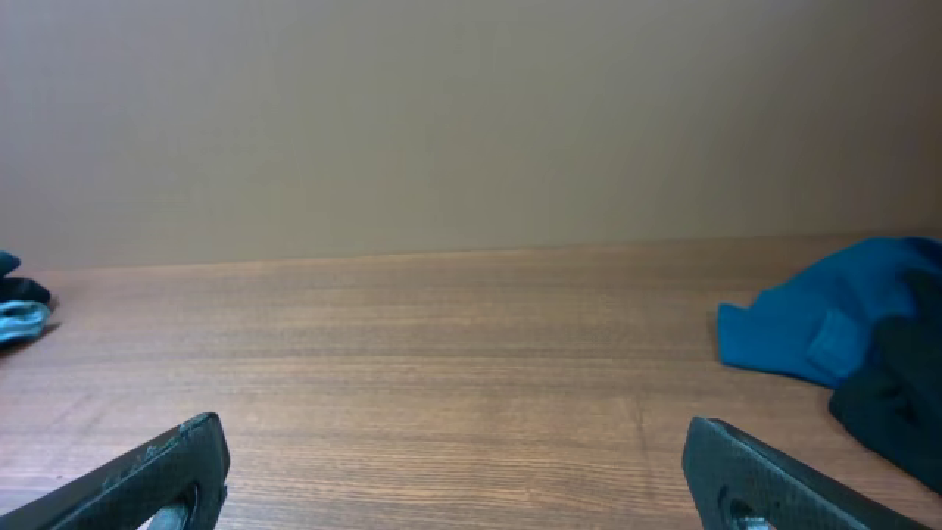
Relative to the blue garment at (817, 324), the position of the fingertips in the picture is lower.
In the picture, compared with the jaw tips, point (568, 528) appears lower.
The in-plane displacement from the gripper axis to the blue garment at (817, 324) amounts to 29.5 cm right and 14.2 cm down.
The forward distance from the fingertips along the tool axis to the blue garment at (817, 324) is 27.3 cm.
